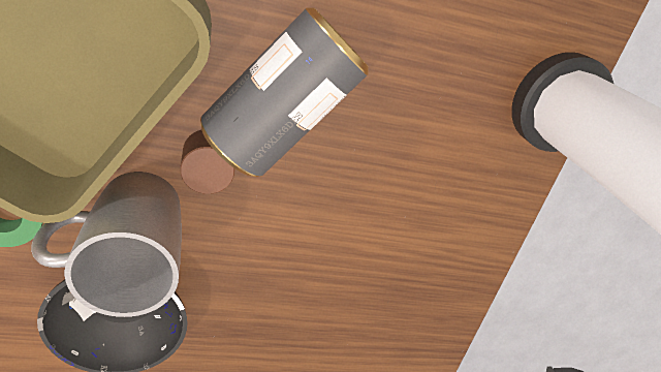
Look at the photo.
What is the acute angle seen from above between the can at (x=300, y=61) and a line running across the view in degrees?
roughly 43 deg
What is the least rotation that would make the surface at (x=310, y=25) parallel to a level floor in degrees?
roughly 58 deg
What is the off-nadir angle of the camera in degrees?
roughly 31 deg
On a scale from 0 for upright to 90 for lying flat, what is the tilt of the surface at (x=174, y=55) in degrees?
roughly 90 deg
